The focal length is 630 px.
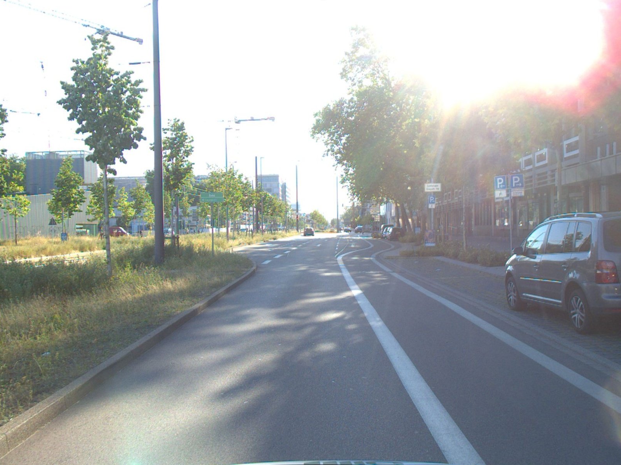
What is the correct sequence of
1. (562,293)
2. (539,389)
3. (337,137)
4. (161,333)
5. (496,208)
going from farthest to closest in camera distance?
(496,208) > (337,137) > (562,293) > (161,333) > (539,389)

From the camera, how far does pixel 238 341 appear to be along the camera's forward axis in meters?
8.53

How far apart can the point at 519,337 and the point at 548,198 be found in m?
33.1

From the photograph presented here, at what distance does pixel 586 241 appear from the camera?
909cm

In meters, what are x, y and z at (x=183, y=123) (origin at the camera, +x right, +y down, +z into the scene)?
(-5.37, -4.39, 26.48)

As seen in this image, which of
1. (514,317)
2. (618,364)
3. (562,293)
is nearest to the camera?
(618,364)

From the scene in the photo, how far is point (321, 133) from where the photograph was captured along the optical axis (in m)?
52.1

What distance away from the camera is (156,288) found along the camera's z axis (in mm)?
14237

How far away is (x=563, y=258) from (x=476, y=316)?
205 cm

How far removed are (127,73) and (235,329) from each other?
8887mm

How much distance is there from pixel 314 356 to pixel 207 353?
132cm

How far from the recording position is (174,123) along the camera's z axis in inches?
1050

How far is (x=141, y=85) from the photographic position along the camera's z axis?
50.9 feet

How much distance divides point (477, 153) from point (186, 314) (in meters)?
20.1

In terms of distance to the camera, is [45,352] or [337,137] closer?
[45,352]

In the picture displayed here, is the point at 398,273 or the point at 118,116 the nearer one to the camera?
the point at 118,116

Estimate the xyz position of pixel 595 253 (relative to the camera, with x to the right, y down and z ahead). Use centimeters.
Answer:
(397, 28, 868)

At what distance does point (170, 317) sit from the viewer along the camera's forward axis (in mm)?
10133

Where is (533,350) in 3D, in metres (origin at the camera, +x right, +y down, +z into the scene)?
(2.87, 1.45, 8.04)

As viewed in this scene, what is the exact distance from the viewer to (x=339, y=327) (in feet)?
32.4

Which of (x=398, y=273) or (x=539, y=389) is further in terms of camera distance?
(x=398, y=273)

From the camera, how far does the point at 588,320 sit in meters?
8.83

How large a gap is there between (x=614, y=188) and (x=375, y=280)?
1754cm
